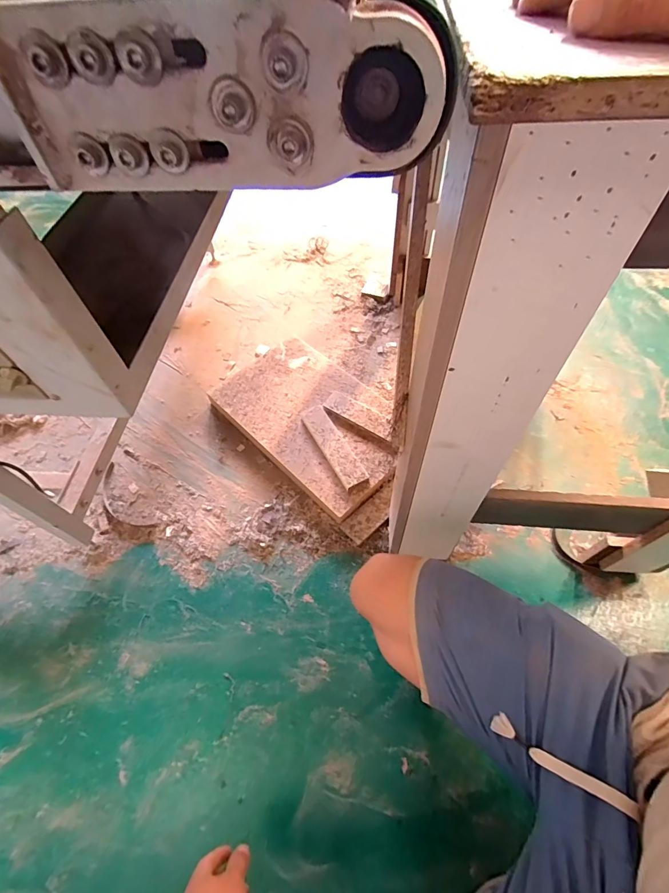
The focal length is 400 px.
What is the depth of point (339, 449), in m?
1.007
